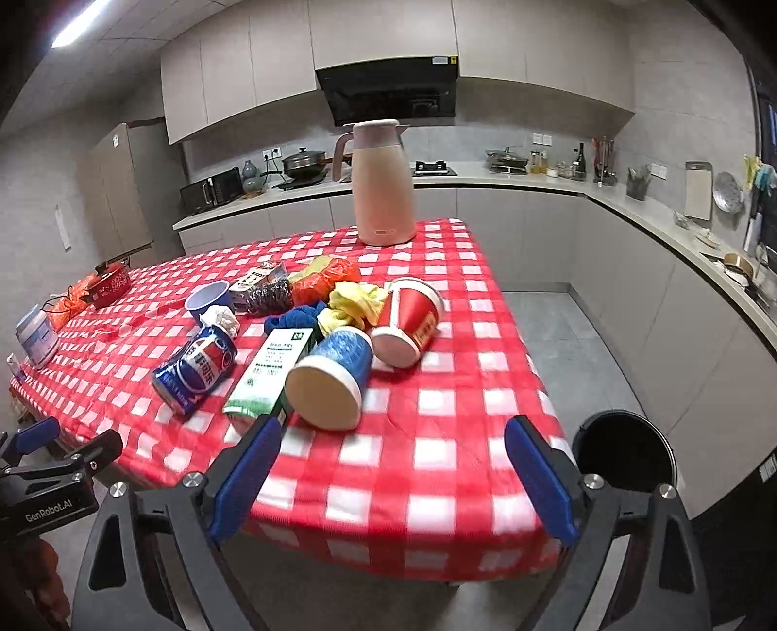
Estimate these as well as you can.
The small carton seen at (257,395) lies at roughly 25cm from the camera.
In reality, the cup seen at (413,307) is 6cm wide.
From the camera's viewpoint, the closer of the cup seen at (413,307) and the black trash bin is the cup.
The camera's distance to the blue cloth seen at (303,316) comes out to 34cm.
